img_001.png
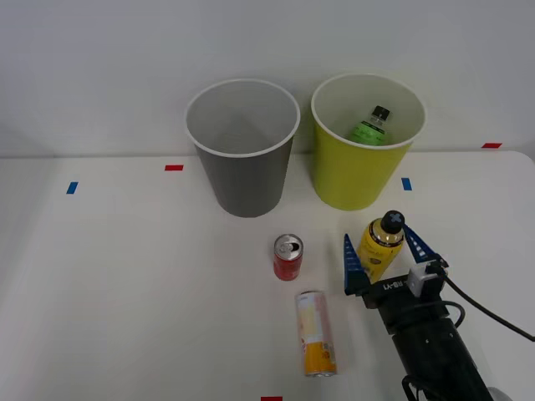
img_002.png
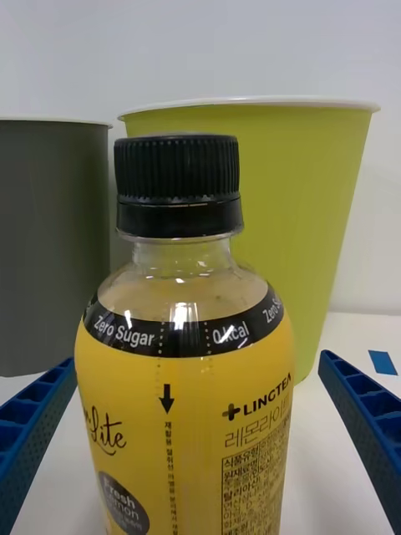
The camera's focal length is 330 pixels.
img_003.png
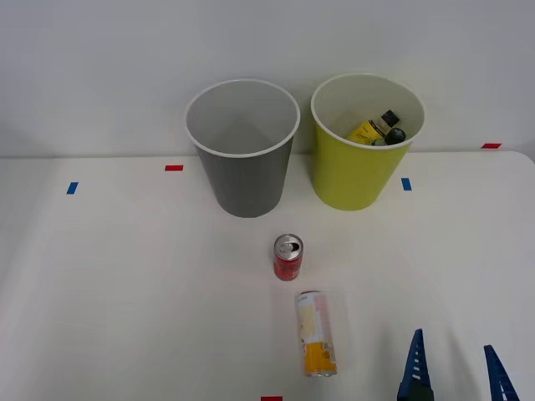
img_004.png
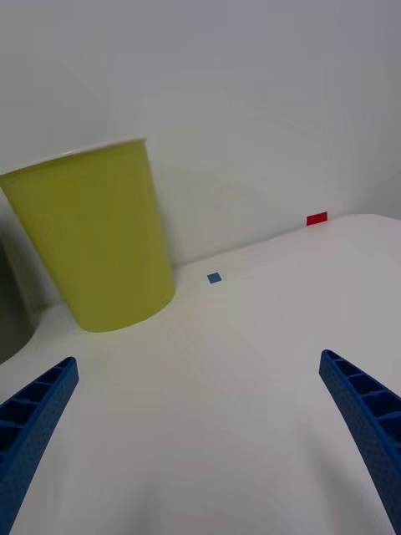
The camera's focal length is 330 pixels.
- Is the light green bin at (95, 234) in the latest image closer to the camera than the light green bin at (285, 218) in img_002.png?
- nope
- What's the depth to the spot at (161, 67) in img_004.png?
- 50.0 cm
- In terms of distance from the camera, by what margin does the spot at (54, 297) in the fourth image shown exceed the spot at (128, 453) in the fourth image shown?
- 34.1 cm
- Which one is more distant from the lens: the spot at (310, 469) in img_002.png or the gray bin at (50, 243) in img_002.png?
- the gray bin at (50, 243) in img_002.png
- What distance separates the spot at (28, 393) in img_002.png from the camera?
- 12.2 cm
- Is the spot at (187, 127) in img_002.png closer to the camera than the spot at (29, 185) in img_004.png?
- yep
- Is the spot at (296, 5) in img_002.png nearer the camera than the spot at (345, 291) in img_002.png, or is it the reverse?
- the spot at (296, 5) in img_002.png
